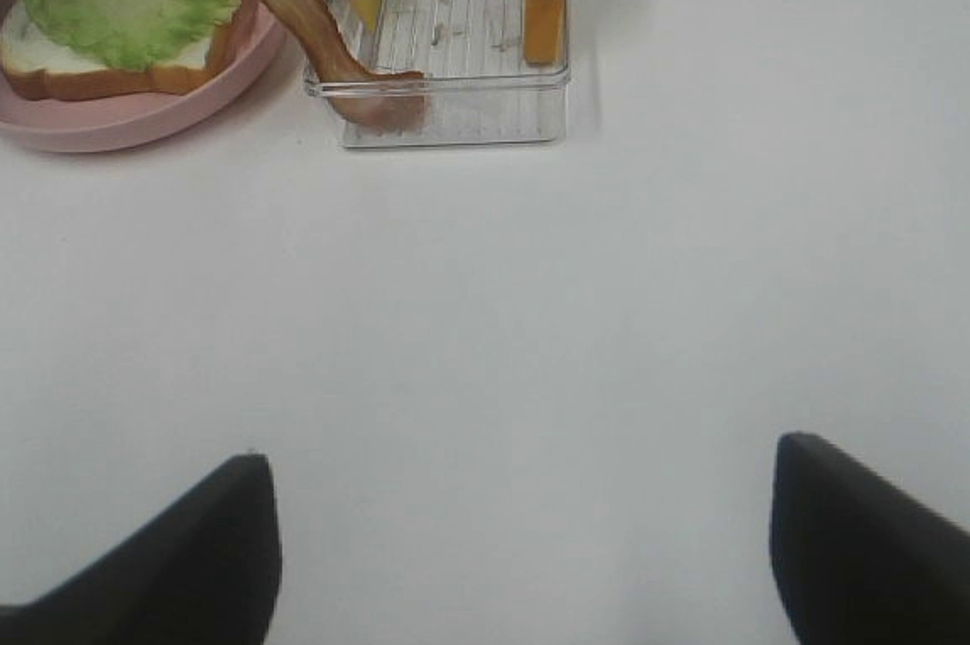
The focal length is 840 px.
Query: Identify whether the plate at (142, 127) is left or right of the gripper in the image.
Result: Left
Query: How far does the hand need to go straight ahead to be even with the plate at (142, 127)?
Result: Approx. 0.340 m
